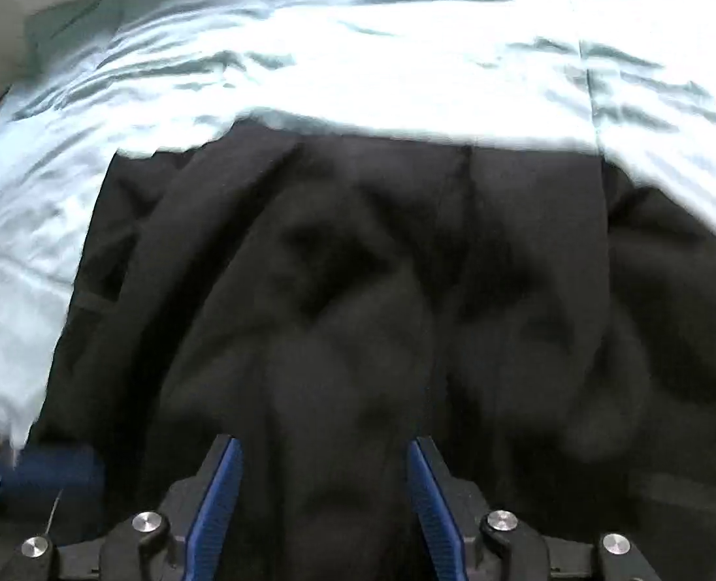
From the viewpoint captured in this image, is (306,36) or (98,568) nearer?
(98,568)

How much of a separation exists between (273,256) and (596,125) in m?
0.271

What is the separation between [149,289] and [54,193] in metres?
0.378

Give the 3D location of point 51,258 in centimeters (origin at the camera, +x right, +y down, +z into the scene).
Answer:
(-33.3, -4.7, 34.8)

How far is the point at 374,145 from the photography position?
0.193 metres

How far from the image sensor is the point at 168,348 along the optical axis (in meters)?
0.179

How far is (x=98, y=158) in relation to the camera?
15.49 inches

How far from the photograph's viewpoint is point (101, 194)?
0.252m

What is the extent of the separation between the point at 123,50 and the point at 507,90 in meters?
0.580

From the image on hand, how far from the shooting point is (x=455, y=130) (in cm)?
28.6

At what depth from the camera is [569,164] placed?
0.163 meters

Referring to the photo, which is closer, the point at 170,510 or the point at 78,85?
the point at 170,510

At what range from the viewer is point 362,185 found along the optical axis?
177mm

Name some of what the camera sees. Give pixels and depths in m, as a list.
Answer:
- pale blue quilted bed [393, 38]: 0.353 m

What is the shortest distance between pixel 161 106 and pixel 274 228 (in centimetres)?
34.7

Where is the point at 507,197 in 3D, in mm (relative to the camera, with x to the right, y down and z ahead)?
(64, -41, 160)

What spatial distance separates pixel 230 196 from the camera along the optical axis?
0.189 metres

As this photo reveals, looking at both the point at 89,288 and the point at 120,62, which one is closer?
the point at 89,288
